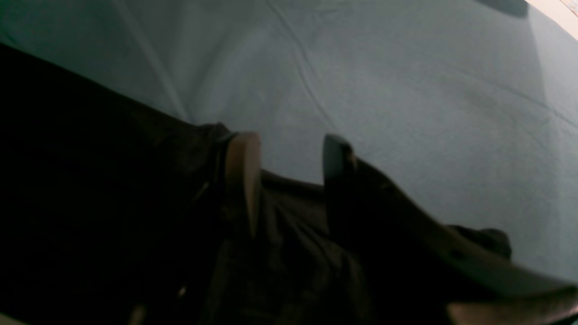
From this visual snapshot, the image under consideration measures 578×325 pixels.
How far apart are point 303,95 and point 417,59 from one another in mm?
150

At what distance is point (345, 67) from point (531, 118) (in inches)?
8.95

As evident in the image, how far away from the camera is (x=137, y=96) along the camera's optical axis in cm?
22.1

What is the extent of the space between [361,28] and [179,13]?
20.1 centimetres

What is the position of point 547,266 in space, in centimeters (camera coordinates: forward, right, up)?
(23.3, 24.7, -9.9)

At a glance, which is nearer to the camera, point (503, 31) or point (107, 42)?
point (107, 42)

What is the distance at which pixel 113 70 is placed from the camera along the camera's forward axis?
0.23 meters

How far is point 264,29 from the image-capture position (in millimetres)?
265

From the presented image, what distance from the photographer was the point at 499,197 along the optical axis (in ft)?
0.81

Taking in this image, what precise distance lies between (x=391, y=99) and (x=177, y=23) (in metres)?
0.23

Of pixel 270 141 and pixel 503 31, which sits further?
pixel 503 31

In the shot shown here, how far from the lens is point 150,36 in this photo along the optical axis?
242mm

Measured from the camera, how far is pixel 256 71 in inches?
9.69

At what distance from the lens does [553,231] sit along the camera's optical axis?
0.803 ft

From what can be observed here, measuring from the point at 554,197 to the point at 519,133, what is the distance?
0.248 feet

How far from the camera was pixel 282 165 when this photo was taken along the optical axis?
0.22m

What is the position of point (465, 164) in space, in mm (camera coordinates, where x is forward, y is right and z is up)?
(252, 179, -2)

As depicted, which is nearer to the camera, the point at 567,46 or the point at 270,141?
the point at 270,141

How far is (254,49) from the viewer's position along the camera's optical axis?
25.4 cm

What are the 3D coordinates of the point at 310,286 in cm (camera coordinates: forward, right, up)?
(17.5, 1.5, -8.8)

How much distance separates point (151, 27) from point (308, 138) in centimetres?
19.2
